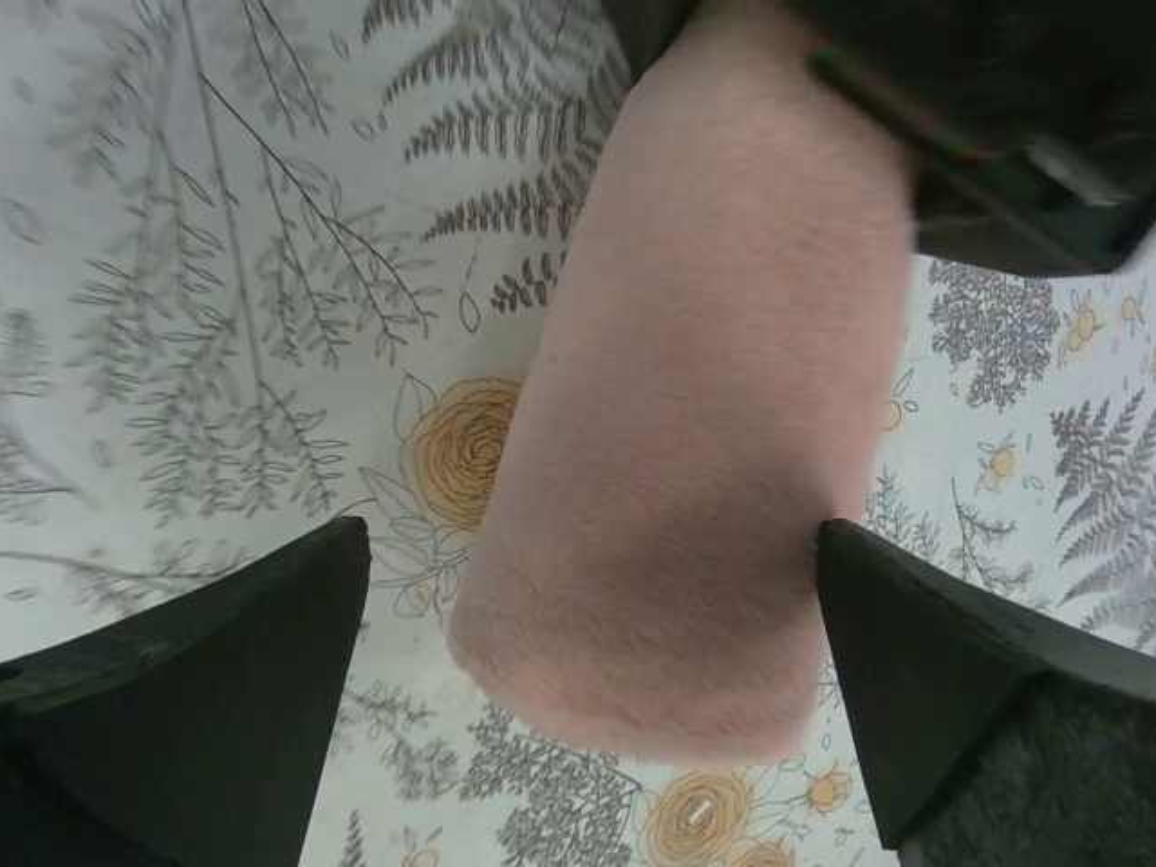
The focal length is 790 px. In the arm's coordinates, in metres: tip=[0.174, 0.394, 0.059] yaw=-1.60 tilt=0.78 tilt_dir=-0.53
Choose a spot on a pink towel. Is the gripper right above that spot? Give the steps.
Pink towel: pixel (636, 633)
Spot straight below the gripper: (589, 534)
Error right in the image ≈ 0.003 m
Error up in the image ≈ -0.015 m
Image right, in the arm's axes = (cos(yaw), sin(yaw)) = (cos(-1.60), sin(-1.60)) = (-0.029, -1.000)
Image up, in the arm's axes = (-sin(yaw), cos(yaw)) = (1.000, -0.029)
Move = error right × image right + error up × image up = 0.003 × (-0.029, -1.000) + (-0.015) × (1.000, -0.029) = (-0.015, -0.003) m
New position = tip + move = (0.174, 0.394) + (-0.015, -0.003) = (0.159, 0.391) m
Distance to move = √((-0.015)² + (-0.003)²) = 0.015 m
Lined up (within 0.02 m)? 0.015 < 0.02, so yes
